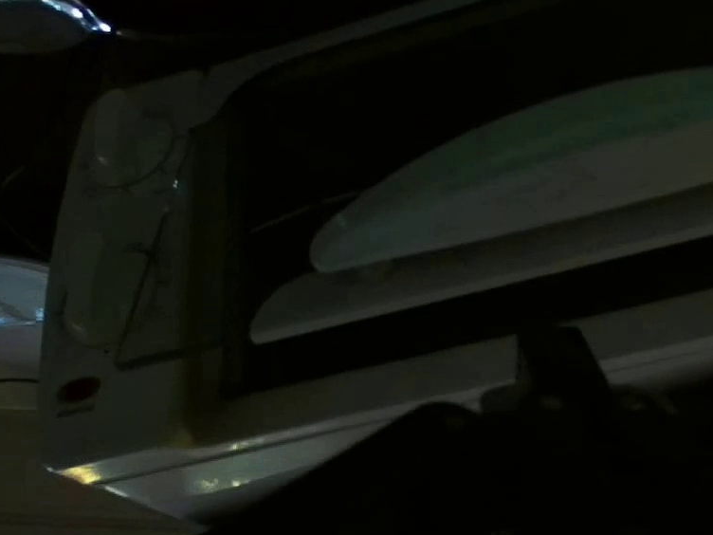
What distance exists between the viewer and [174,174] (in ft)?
0.964

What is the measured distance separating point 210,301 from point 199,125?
0.294ft

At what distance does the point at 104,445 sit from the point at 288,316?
76mm

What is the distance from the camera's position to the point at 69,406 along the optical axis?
24.9 cm

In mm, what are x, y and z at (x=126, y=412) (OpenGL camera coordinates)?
(-77, -49, -241)

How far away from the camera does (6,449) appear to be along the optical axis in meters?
1.529

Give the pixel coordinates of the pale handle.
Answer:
(624, 168)

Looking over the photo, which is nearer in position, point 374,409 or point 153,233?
point 374,409

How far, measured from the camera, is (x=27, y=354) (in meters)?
0.518

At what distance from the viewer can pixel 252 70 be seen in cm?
32.1

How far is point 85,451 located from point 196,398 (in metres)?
0.040

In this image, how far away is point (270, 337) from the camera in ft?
0.751

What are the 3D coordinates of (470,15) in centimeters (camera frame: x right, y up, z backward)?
(4.9, 10.8, -30.0)

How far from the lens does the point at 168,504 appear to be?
0.915ft

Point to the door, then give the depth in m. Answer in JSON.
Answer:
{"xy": [376, 145], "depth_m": 0.284}

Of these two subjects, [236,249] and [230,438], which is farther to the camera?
[236,249]

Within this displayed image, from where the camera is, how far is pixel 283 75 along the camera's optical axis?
1.034 feet

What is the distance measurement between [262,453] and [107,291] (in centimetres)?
8.5

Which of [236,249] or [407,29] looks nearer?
[236,249]
